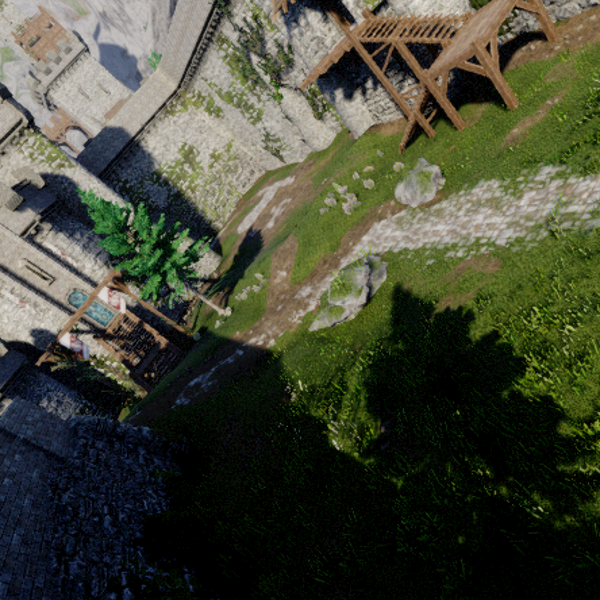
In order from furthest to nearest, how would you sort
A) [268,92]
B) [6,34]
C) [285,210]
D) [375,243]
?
[6,34], [268,92], [285,210], [375,243]

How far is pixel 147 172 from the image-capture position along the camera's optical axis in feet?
165

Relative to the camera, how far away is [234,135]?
53153mm

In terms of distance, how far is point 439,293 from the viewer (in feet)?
47.5

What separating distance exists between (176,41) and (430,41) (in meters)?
30.8

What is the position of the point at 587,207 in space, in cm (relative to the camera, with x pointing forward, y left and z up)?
(1199, -809, 257)

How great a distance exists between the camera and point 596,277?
10229 mm

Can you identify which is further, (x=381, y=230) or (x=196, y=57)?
(x=196, y=57)

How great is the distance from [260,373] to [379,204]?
36.5 feet

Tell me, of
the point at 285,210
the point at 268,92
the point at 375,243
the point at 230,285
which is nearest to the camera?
the point at 375,243

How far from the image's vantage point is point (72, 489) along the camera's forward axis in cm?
1118

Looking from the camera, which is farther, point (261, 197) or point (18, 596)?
point (261, 197)

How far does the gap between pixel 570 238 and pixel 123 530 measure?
44.5 feet

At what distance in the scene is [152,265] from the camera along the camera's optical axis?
91.7ft

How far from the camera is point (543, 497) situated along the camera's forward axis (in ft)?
25.8

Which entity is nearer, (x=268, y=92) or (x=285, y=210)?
(x=285, y=210)

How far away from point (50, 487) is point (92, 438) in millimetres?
4121

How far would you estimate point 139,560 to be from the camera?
956 cm

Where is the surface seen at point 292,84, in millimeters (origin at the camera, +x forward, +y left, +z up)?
(38275, 529, 18261)

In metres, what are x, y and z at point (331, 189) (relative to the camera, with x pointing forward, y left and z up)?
(28.77, -2.15, 7.11)

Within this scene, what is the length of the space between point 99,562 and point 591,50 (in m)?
23.2

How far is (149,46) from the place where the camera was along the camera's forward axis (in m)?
84.0

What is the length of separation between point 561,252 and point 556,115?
761cm
